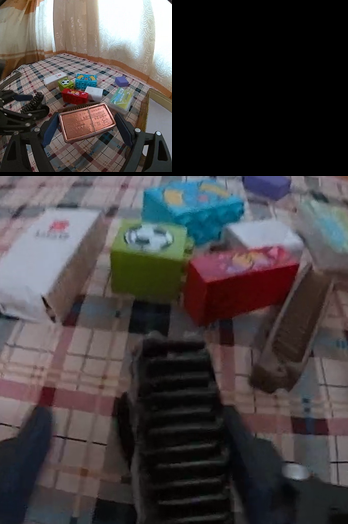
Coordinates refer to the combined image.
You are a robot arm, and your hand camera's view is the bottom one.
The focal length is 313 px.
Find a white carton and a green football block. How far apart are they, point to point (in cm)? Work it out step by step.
White carton: at (44, 261), depth ≈ 15.8 cm
Green football block: at (148, 261), depth ≈ 15.7 cm
Offset in the image plane ≈ 5.4 cm
Depth offset = 15.8 − 15.7 = 0.1 cm
Straight-line distance = √(offset in the image plane² + depth offset²) = √(5.4² + 0.1²) = 5.4 cm
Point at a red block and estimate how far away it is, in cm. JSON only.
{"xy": [240, 284], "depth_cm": 14.9}
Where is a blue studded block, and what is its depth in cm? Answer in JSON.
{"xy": [193, 210], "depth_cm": 18.2}
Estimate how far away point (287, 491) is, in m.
0.066
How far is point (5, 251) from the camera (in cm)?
20.8
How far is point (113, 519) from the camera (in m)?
0.104
